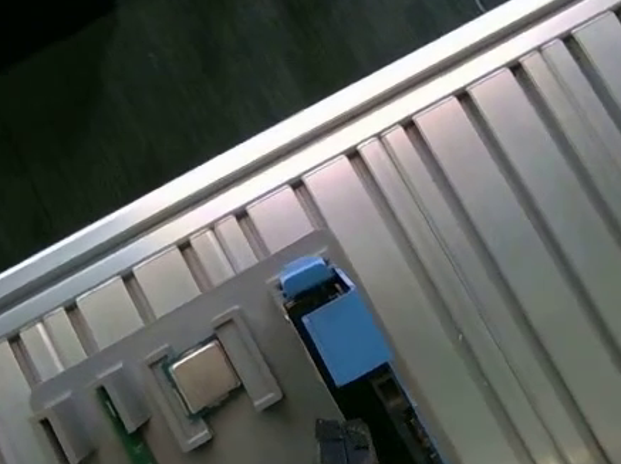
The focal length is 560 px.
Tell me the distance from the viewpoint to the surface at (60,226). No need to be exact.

Around 114 centimetres.

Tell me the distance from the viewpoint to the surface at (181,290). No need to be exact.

Around 34 centimetres.

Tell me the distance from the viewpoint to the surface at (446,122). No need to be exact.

Around 35 centimetres.

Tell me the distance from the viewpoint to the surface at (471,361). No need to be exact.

Around 35 centimetres.

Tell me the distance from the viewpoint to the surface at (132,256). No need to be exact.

Around 35 centimetres.

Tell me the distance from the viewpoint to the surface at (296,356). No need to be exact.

Around 33 centimetres.

